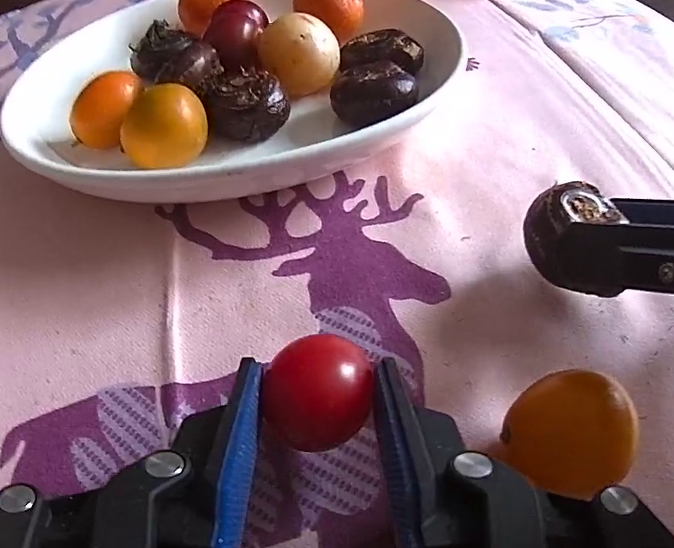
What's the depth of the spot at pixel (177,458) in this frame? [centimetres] 7.9
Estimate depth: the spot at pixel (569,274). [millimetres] 142
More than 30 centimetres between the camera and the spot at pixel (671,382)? no
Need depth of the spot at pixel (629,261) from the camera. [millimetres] 115
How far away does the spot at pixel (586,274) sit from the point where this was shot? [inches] 5.3
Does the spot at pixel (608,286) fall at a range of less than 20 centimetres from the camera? yes
